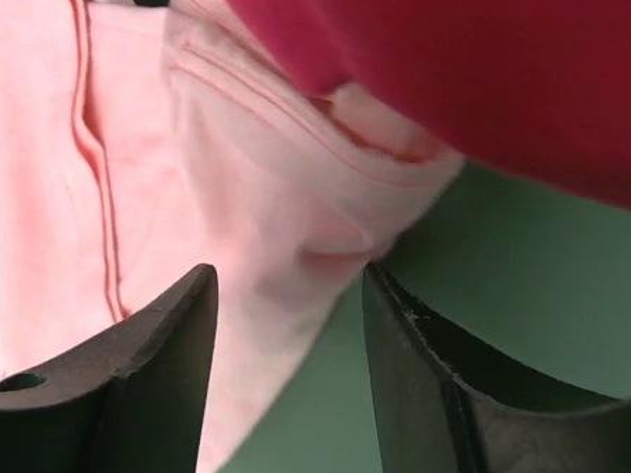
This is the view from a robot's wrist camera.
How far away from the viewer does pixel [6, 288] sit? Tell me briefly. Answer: Seen from the camera, pixel [6, 288] lies at a depth of 261 mm.
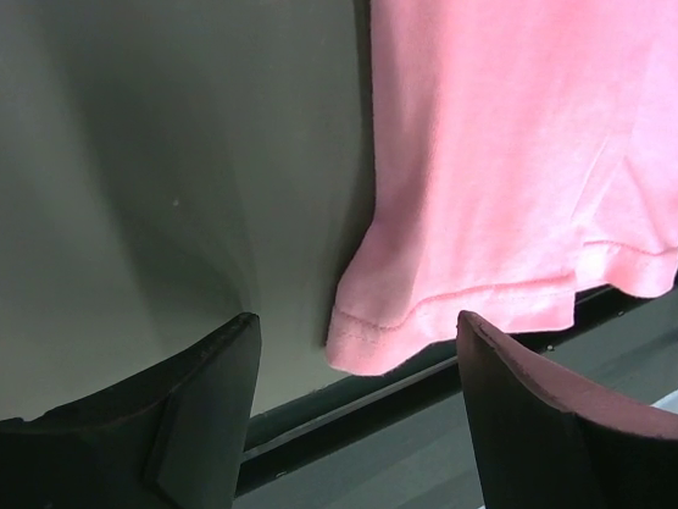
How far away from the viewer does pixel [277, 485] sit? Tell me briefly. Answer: Seen from the camera, pixel [277, 485] lies at a depth of 202 mm.
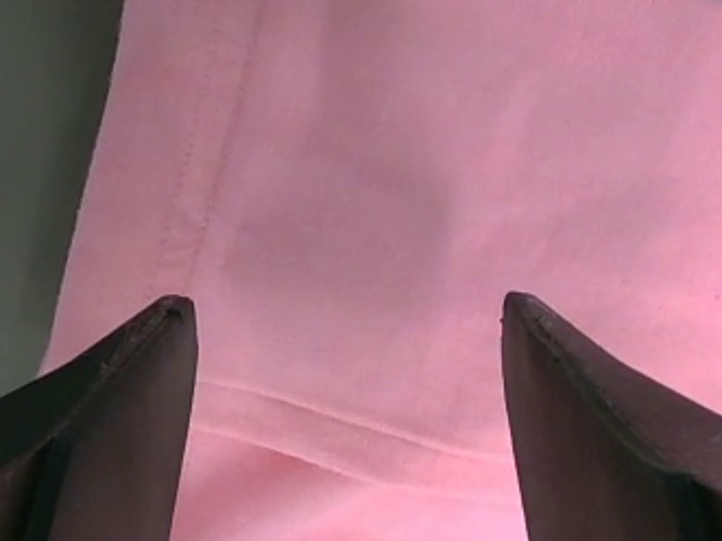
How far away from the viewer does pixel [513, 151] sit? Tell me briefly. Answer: Seen from the camera, pixel [513, 151] lies at a depth of 167 mm.
